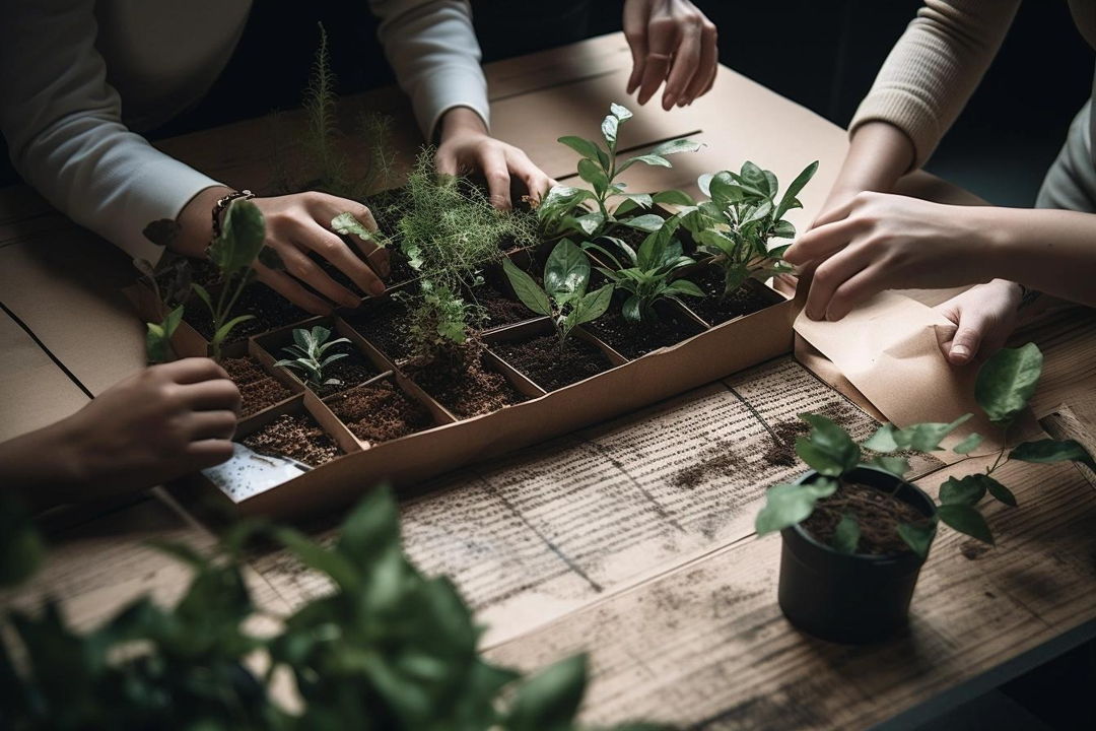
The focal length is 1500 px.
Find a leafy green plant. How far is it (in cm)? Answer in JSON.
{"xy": [607, 185], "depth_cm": 134.6}
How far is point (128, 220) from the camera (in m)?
1.32
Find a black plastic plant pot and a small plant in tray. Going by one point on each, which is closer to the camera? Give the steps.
Black plastic plant pot: at (849, 578), depth ≈ 100.4 cm
Small plant in tray: at (561, 289), depth ≈ 126.7 cm
Comparison: 100.4 < 126.7
Closer to the camera: black plastic plant pot
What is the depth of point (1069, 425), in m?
1.20
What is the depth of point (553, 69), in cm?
173.9
